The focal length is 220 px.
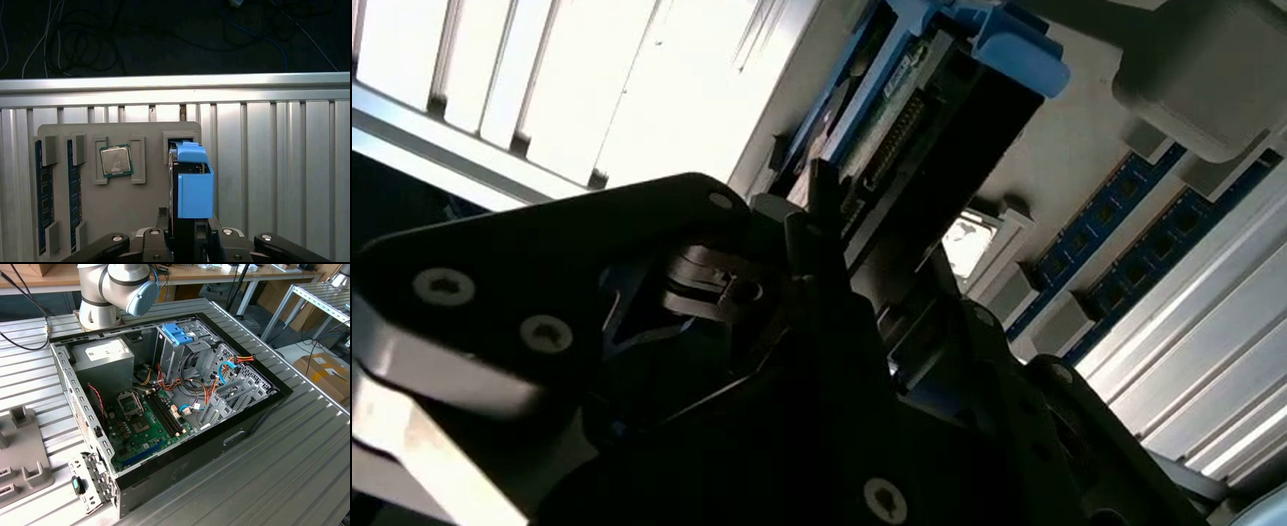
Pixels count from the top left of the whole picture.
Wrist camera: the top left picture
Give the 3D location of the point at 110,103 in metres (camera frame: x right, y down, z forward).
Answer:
(-0.084, -0.039, 0.280)

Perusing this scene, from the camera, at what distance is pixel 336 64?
113.5cm

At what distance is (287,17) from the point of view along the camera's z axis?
111.8cm

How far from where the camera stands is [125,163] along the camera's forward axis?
0.860ft

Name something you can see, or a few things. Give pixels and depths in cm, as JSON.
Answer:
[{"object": "disk", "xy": [194, 188], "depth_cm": 11.1}, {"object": "grey holder tray", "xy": [142, 207], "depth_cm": 27.6}, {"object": "processor chip", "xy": [116, 161], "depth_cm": 26.2}]

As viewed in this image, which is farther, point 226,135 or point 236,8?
point 236,8

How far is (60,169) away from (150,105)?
142mm

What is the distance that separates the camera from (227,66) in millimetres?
1115

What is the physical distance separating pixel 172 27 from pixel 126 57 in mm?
282

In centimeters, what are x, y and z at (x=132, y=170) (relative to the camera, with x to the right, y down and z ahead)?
(-5.3, 4.5, 26.4)

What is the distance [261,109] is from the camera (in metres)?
0.285

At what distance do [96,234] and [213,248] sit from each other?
0.214 m

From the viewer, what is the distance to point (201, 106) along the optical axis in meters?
0.283

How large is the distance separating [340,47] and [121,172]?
54.19 inches

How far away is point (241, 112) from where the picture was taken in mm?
286

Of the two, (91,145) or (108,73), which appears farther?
(108,73)

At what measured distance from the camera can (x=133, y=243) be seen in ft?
0.344

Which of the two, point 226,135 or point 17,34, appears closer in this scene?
point 226,135
